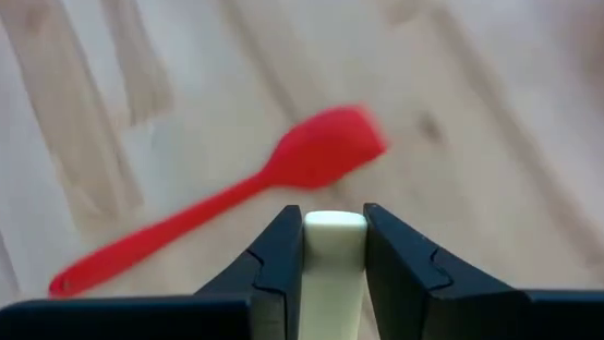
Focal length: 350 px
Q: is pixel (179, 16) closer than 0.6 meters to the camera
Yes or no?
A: yes
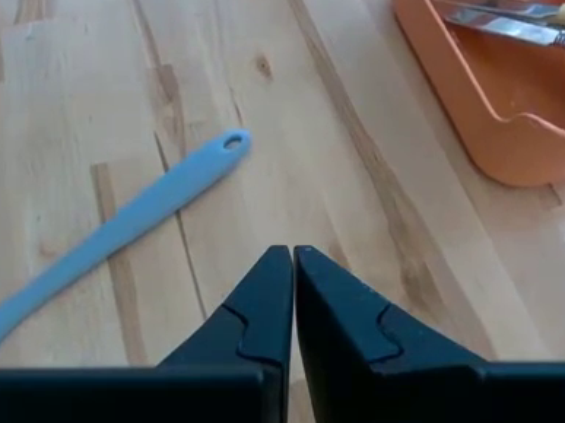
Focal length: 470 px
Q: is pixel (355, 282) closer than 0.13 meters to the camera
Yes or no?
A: yes
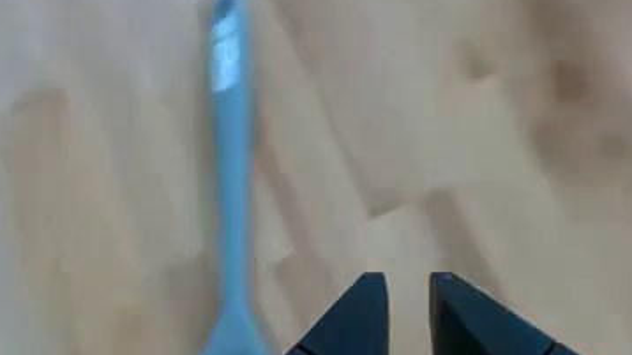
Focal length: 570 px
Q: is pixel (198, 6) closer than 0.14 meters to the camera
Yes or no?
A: no
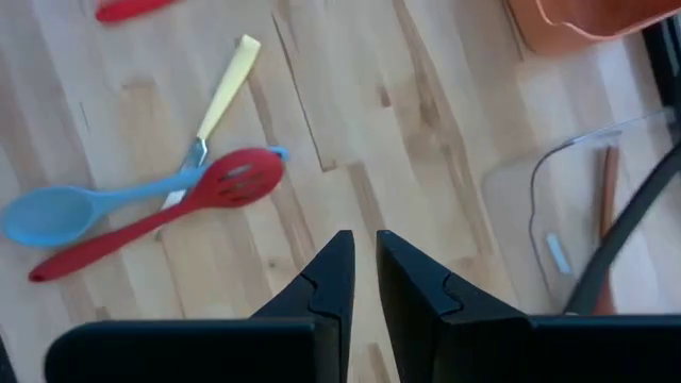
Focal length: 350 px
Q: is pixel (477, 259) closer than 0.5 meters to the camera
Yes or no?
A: yes
